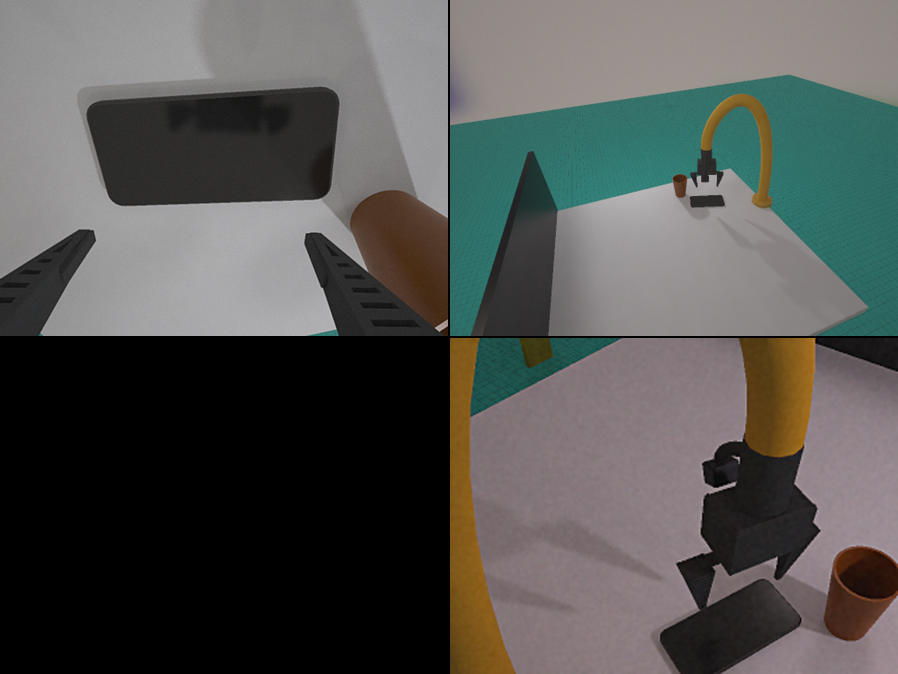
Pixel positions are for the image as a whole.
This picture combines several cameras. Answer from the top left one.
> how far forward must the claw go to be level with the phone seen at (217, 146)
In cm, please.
Approximately 7.7 cm.
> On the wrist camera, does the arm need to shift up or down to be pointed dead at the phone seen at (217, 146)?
Up.
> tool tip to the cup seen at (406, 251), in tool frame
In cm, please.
Right: 10.4 cm, down: 2.6 cm and forward: 2.0 cm.
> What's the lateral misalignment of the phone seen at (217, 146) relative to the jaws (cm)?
Right: 0.5 cm.
